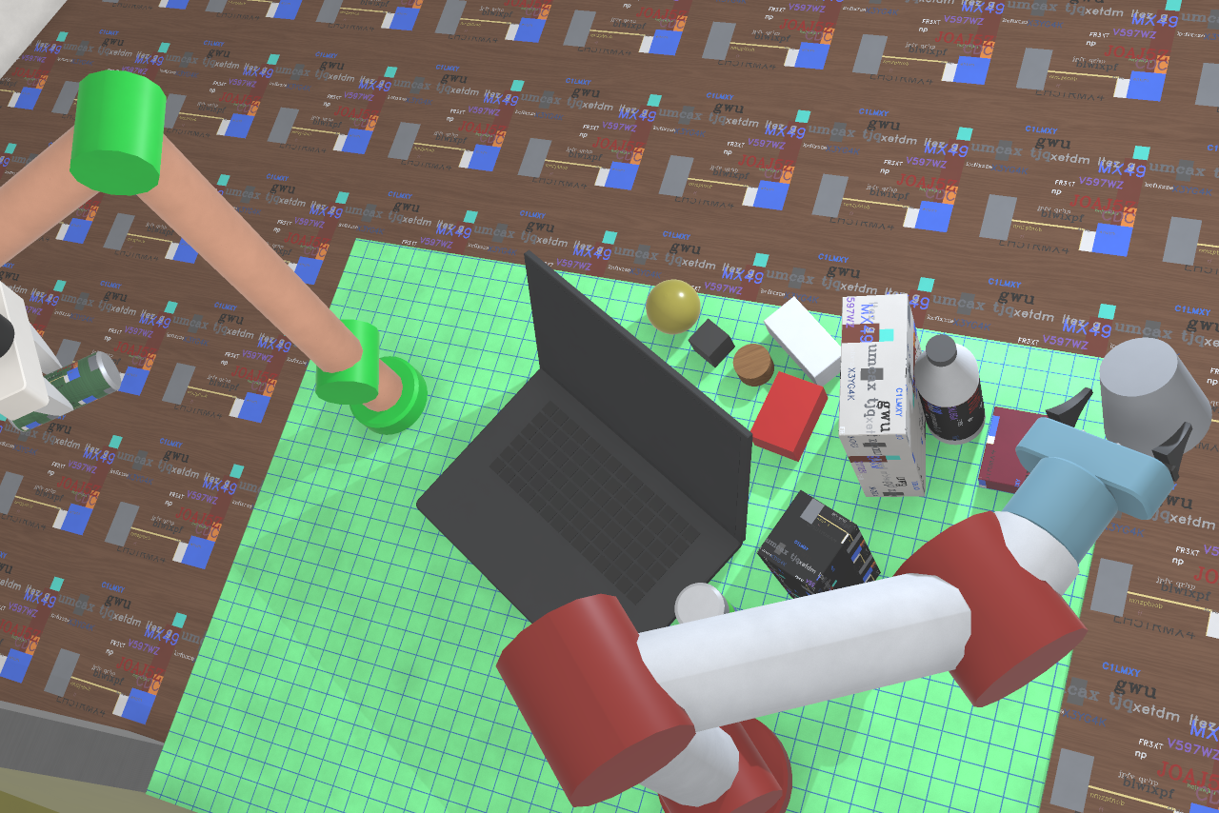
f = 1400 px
farther from viewpoint the box at (882, 396) vs the block at (789, 416): The block
the ball at (672, 307) depth (from camera): 167 cm
pixel (174, 496) depth value: 281 cm
viewer distance to pixel (781, 375): 163 cm
